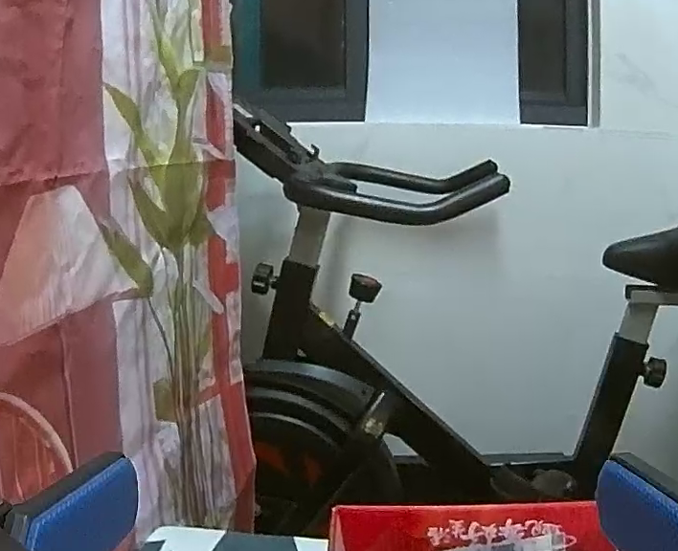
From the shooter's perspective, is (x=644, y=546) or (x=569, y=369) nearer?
(x=644, y=546)

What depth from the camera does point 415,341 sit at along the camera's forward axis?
4.920ft

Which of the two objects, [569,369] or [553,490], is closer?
[553,490]

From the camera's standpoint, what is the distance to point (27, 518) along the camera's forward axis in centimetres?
10.0

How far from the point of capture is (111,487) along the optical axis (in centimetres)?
12.5

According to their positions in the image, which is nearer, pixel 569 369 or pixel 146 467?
pixel 146 467

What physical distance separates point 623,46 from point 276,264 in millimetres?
847

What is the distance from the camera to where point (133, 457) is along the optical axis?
0.804 metres

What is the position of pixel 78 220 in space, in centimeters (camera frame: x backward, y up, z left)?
(-65.5, 5.3, 25.0)

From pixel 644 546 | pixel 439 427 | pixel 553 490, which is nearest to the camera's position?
pixel 644 546

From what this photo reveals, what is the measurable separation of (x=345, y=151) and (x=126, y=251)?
79.3cm

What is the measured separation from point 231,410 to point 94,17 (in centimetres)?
65.5

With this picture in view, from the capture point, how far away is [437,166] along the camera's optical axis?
1.448 metres

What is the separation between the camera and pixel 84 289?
67.5 cm

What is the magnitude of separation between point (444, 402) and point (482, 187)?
68.1cm

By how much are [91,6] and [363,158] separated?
2.906ft

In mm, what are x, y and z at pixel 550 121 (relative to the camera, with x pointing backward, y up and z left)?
(-1474, 335, -452)

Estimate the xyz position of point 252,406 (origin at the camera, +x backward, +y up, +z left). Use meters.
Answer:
(-1.267, -0.234, 0.156)

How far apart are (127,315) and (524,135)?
932mm

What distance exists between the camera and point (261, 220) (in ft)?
4.904

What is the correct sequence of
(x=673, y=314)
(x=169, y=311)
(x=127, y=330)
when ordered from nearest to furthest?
(x=127, y=330)
(x=169, y=311)
(x=673, y=314)

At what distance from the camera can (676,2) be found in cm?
127.9

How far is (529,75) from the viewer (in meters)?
1.507
